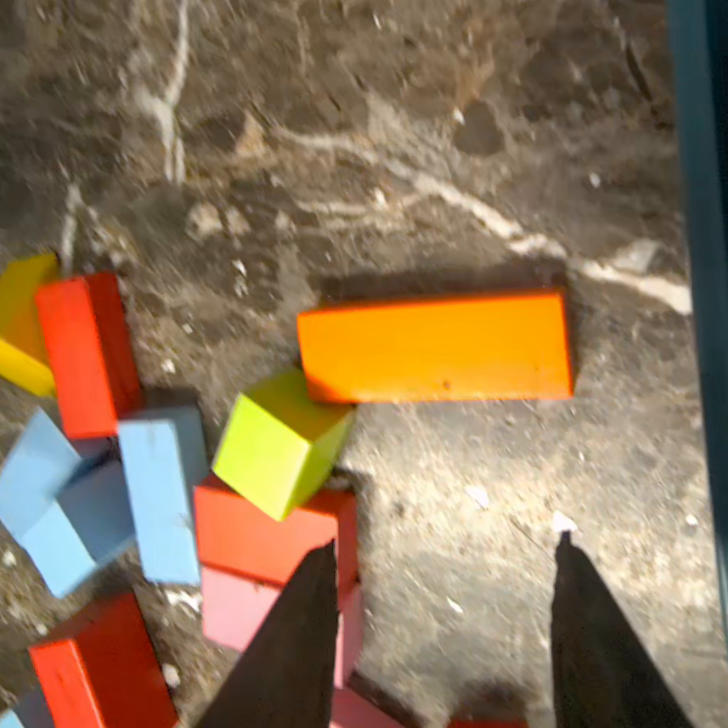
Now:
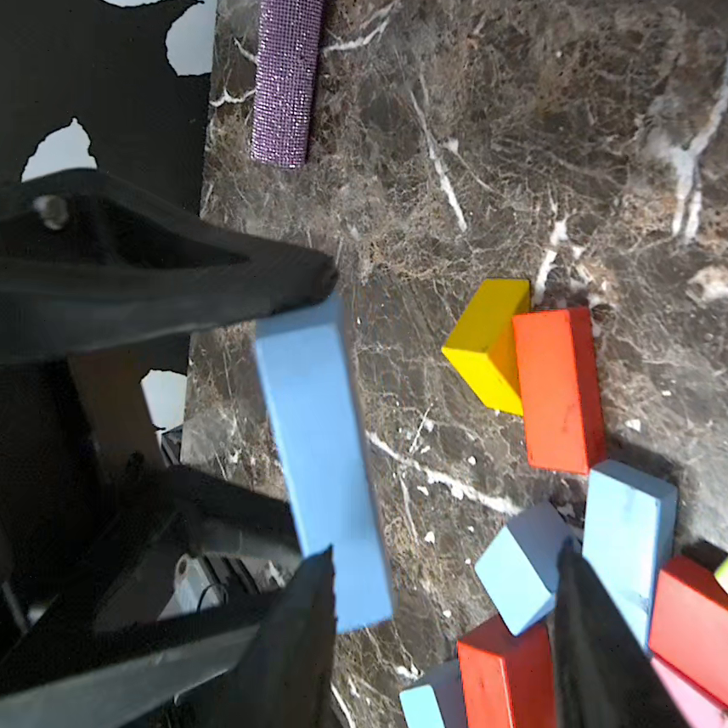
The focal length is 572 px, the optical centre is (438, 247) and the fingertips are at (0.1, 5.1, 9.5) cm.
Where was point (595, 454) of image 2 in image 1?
[126, 405]
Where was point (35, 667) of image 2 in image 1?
out of view
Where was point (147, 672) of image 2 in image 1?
out of view
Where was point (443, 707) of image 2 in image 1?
[28, 720]
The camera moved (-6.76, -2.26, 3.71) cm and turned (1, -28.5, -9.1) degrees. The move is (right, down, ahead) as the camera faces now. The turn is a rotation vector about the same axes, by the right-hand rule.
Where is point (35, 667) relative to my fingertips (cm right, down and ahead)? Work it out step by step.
In image 1: out of view, so can't triangulate
Depth ≈ 11.8 cm
Right of the camera ≈ -8.4 cm
Down from the camera ≈ 8.1 cm
Offset = (right, down, depth) − fingertips = (-8.4, 8.1, 11.8) − (0.1, 5.1, 9.5) = (-8.5, 3.0, 2.3) cm
Would the fingertips close on that exact spot? no
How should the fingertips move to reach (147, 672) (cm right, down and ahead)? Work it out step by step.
In image 1: out of view, so can't triangulate
Depth ≈ 11.6 cm
Right of the camera ≈ -5.9 cm
Down from the camera ≈ 8.0 cm
Offset = (right, down, depth) − fingertips = (-5.9, 8.0, 11.6) − (0.1, 5.1, 9.5) = (-6.0, 2.9, 2.1) cm
Would the fingertips close on that exact spot? no
